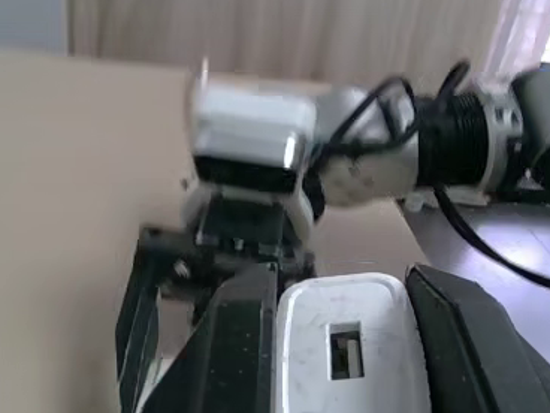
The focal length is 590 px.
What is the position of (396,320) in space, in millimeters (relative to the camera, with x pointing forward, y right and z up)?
(86, 18, -17)

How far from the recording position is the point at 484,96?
1.090 feet

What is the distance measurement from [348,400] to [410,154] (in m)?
0.264

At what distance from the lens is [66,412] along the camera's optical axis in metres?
0.259

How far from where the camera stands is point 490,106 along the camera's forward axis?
32.7 centimetres

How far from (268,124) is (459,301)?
0.158 metres

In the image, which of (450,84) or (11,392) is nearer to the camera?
(11,392)

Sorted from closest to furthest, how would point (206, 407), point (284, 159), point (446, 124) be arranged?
point (206, 407), point (284, 159), point (446, 124)

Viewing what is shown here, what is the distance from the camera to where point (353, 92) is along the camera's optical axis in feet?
1.106

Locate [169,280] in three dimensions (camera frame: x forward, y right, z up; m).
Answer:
(0.261, -0.047, -0.033)

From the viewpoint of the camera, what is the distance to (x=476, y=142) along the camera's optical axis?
12.78 inches

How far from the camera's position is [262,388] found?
6.6 centimetres

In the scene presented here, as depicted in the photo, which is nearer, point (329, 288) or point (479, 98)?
point (329, 288)

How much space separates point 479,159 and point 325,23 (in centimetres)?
121.6

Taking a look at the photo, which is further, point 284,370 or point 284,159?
point 284,159

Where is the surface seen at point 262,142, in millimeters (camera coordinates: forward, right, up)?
(229, -5, 24)

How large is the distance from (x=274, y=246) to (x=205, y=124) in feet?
0.195

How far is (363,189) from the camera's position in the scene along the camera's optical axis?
1.095 ft

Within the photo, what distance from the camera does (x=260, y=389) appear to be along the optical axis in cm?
6.6

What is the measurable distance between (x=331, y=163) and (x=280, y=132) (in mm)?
97

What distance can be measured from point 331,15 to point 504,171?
3.988 ft

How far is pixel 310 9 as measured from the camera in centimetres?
143.6

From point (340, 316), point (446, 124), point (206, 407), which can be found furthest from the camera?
point (446, 124)
